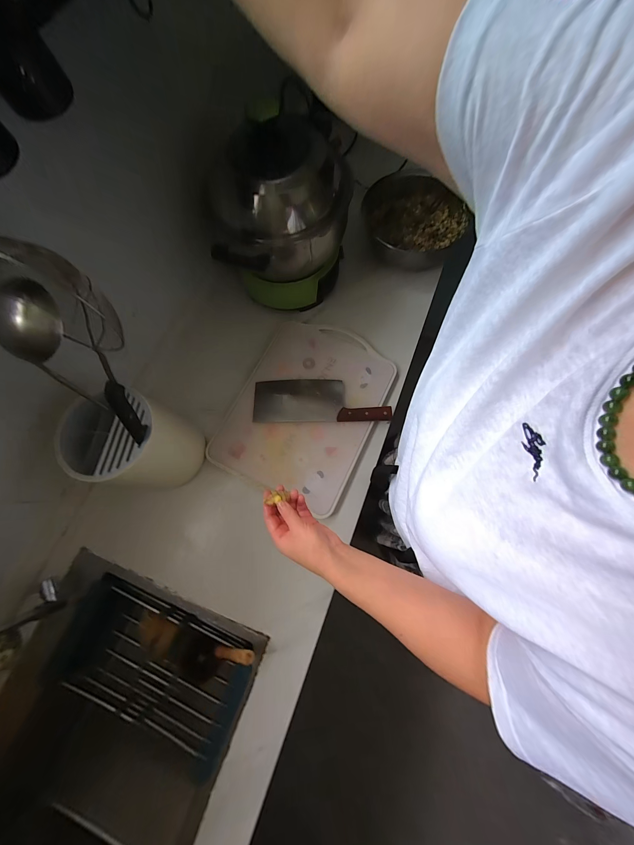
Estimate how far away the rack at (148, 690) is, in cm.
55.4
